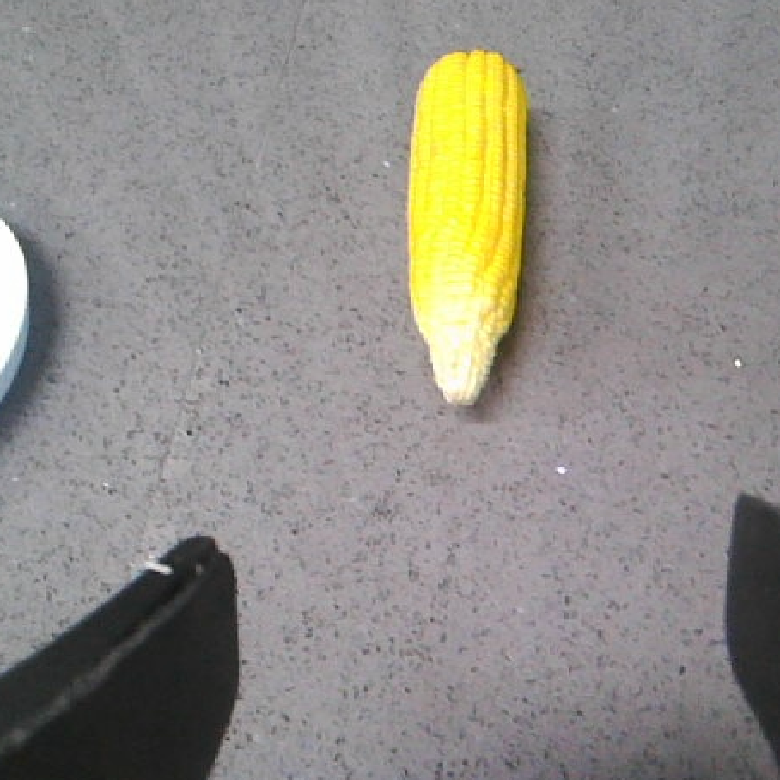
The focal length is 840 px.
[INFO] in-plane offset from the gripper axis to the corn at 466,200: 0.3 inches left, 0.5 inches up
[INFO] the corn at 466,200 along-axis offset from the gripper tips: 9.4 inches
